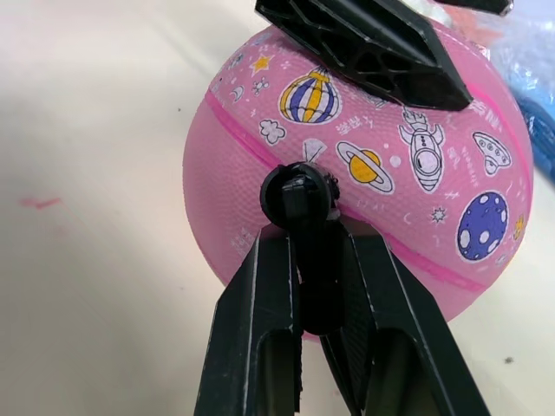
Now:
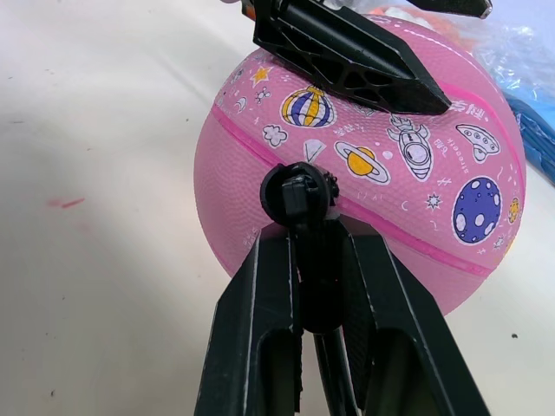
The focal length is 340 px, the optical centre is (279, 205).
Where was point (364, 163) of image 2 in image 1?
moved
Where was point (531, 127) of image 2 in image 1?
[544, 133]
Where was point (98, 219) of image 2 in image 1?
[76, 221]
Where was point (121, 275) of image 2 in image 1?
[99, 286]
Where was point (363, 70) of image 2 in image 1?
moved
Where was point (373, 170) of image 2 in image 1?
moved
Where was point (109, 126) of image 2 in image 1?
[94, 113]
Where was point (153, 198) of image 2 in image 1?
[138, 199]
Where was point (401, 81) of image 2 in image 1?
moved
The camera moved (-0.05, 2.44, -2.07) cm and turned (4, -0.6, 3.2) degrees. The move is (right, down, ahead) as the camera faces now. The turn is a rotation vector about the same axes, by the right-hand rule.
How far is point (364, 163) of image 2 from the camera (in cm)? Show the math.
Same point in image 1: it moved, so can't triangulate
Depth ≈ 10.8 cm
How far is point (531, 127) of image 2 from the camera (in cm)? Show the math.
Same point in image 1: (544, 133)
Lens distortion: small
With the camera's turn undone = (544, 133) rotated by (-4, 0.6, -3.2) degrees = (542, 142)
Parallax in y = 142 - 127 = 15 px
Pixels from centre = 142 - 205 = -63 px
Depth = (focal length · move down - pixels from centre · move ahead) / parallax = (340 · 2.44 - (-63) · (-2.07)) / 15 = (829.6 - 130.41) / 15 = 699.19 / 15 = 46.6 cm
